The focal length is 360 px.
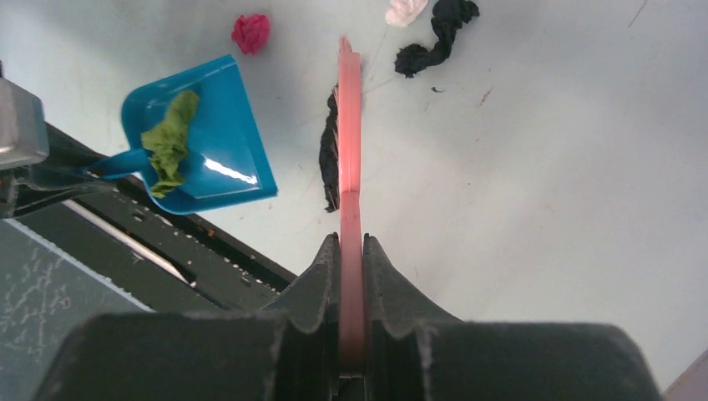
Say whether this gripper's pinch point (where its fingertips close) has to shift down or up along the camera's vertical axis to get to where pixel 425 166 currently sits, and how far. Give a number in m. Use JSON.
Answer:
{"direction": "up", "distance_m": 0.051}

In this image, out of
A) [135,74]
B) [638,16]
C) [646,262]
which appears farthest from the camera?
[135,74]

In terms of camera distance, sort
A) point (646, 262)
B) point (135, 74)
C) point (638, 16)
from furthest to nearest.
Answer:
point (135, 74), point (646, 262), point (638, 16)

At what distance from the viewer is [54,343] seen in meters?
0.499

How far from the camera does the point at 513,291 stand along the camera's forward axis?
0.376 m

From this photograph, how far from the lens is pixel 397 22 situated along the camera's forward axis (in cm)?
34.1

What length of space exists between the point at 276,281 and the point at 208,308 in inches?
3.84

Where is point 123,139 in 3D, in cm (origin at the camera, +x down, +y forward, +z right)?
(-7.2, 42.1, -27.6)

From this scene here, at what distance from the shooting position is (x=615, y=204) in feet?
1.123

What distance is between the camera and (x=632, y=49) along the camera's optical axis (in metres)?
0.315

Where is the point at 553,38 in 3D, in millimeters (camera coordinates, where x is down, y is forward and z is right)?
(-148, 324, 179)

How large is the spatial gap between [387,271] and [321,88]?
0.983ft

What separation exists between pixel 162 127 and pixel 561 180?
14.55 inches

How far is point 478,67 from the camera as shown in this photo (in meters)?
0.340

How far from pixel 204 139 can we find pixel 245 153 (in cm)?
3.9

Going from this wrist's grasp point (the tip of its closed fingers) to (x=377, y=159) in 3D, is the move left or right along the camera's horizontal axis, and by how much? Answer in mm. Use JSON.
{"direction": "right", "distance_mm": 23}

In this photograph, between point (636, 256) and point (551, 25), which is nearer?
point (551, 25)

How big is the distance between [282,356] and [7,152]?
23.9 centimetres

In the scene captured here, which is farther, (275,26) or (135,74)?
(135,74)

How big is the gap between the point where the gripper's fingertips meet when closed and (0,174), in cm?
23.6

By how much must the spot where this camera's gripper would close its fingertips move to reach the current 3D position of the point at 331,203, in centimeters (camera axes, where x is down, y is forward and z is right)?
(-1.4, 23.7, -2.5)

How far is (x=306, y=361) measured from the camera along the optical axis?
42mm

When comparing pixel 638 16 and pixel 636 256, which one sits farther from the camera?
pixel 636 256

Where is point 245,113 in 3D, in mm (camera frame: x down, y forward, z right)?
(-76, 311, -96)

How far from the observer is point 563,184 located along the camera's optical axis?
34.7cm

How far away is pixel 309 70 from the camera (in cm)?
36.8

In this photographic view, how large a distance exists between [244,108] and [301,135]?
0.271 ft
